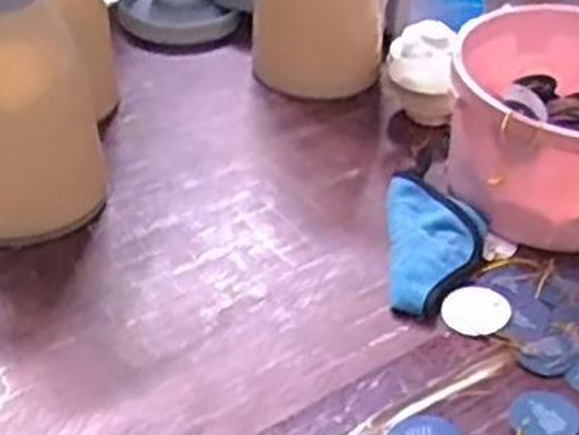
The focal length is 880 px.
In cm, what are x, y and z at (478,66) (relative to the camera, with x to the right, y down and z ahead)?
(17.9, -14.2, 83.4)

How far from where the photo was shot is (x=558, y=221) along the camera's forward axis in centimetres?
72.9

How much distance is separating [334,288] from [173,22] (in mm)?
447

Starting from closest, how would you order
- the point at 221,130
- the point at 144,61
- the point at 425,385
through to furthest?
the point at 425,385 → the point at 221,130 → the point at 144,61

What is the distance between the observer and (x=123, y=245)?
765 mm

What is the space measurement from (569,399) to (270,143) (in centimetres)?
39.3

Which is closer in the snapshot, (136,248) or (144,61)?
(136,248)

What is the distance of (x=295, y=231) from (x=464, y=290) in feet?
0.521

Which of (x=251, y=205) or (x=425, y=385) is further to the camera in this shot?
(x=251, y=205)

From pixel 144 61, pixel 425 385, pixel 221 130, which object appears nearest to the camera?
pixel 425 385

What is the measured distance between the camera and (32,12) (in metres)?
0.684

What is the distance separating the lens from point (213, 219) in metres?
0.787

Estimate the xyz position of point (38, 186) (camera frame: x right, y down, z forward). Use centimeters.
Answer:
(-20.6, -2.4, 74.5)

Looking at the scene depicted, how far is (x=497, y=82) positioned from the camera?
0.844 m

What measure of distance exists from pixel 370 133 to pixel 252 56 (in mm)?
163

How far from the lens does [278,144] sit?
0.882m

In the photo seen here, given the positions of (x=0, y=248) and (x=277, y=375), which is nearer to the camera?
(x=277, y=375)

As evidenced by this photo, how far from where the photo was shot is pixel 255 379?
0.651 m

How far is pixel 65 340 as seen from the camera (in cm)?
67.6

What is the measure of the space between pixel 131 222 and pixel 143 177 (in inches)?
2.61

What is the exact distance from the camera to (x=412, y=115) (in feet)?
2.979

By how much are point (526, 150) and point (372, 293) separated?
0.170 meters

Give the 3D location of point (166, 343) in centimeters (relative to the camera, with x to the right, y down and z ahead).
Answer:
(-9.4, 9.7, 67.5)
